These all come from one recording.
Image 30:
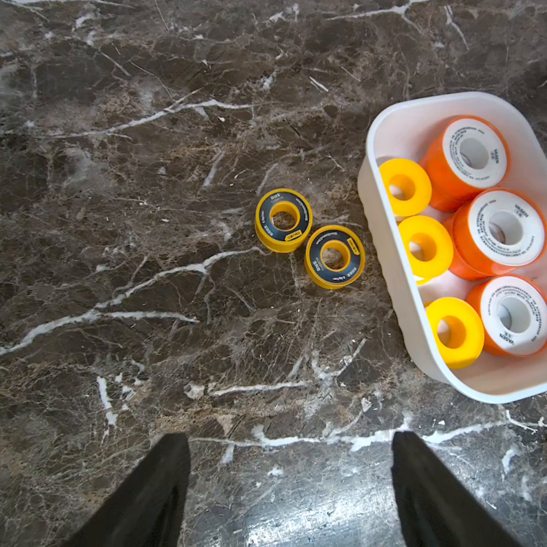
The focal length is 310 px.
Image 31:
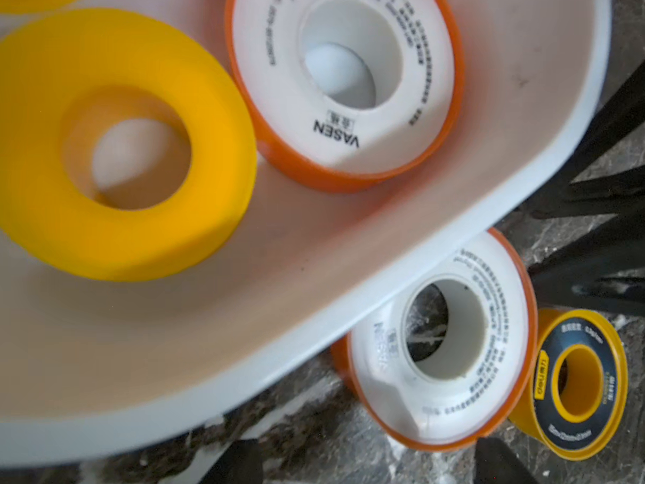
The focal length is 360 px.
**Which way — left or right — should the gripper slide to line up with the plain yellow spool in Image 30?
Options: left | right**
right

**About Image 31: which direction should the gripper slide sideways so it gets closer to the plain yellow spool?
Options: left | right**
left

